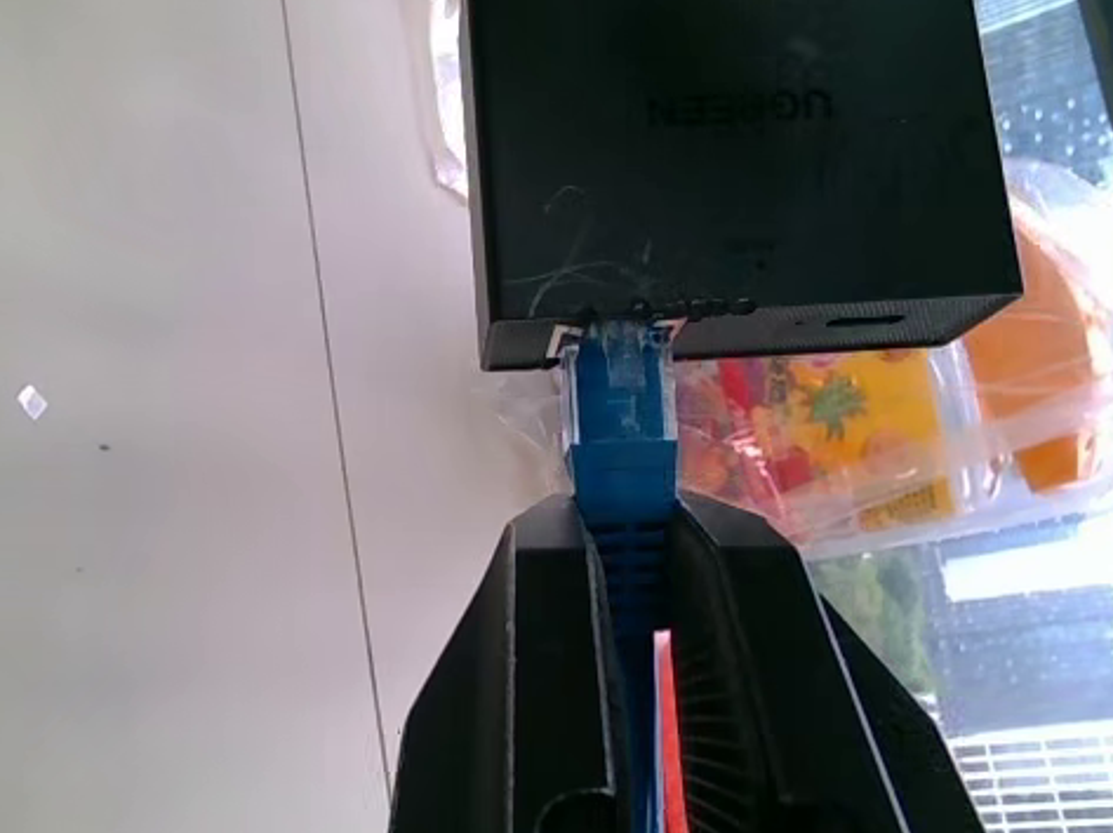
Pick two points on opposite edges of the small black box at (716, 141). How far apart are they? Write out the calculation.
Real span ≈ 5.5 cm
Edges: (468, 155), (992, 126)
Span in the image = √((992 − 468)² + (155 − 126)²) = 525 px
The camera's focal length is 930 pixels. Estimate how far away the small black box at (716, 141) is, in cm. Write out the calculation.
Depth = focal length × real span / span in the image = 930 × 5.5 / 525 = 9.7 cm
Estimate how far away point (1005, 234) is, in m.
0.095
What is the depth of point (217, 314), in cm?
24.7
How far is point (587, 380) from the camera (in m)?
0.095
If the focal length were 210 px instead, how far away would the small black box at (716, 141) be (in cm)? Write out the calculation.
Depth = focal length × real span / span in the image = 210 × 5.5 / 525 = 2.2 cm
